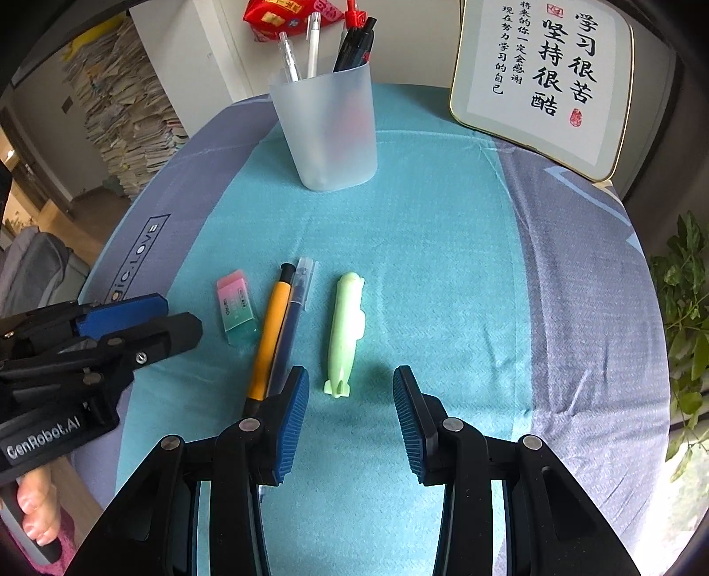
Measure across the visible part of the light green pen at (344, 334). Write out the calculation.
Actual size ≈ 1.6 cm
Endpoints: (331, 333), (362, 337)
Size in pixels = √((362 - 331)² + (337 - 333)²) = 31 px
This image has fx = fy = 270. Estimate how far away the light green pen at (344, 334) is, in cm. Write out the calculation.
Depth = focal length × actual size / size in pixels = 270 × 1.6 / 31 = 13.9 cm
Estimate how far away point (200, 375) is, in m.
0.144
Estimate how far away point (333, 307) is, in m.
0.154
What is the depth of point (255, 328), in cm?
14.6
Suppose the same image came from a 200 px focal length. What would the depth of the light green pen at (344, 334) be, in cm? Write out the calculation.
Depth = focal length × actual size / size in pixels = 200 × 1.6 / 31 = 10.3 cm
